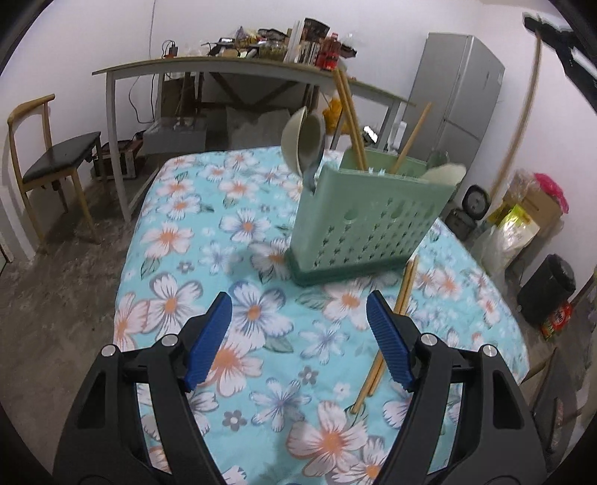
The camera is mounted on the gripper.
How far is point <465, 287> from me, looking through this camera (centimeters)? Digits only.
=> 29.8
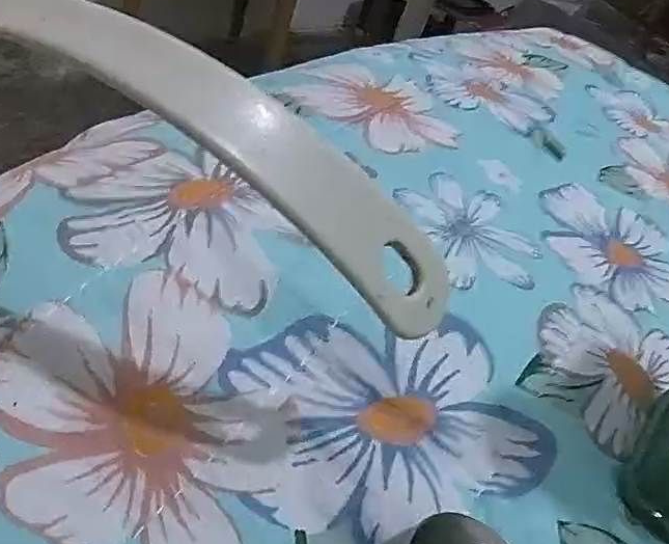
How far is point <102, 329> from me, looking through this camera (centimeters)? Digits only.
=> 13.8
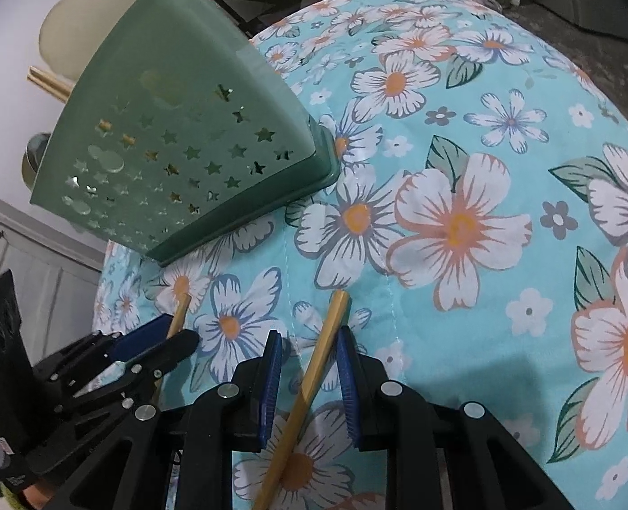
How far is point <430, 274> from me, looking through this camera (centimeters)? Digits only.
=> 10.5
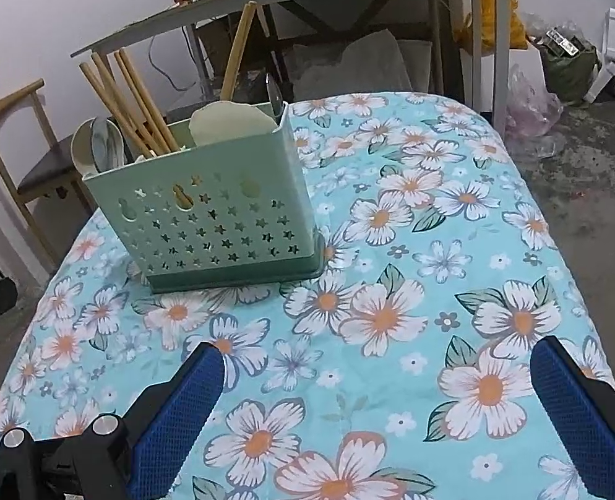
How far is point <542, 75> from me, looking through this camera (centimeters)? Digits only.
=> 127.2
